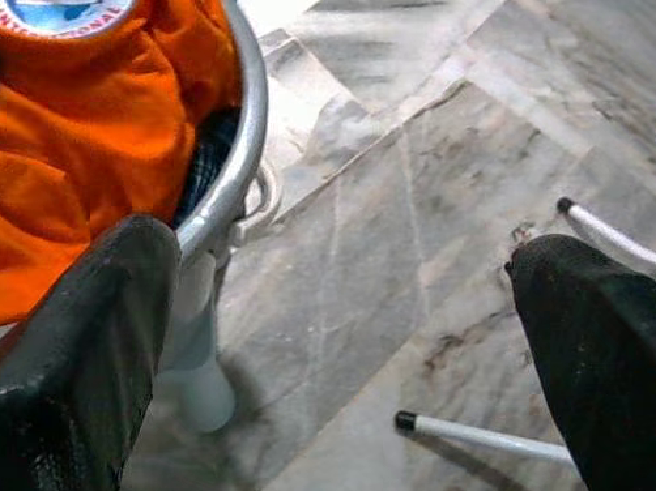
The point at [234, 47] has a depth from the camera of 305 millimeters.
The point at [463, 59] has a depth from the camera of 1140 millimeters.
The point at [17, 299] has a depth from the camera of 212 millimeters.
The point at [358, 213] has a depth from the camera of 930 millimeters.
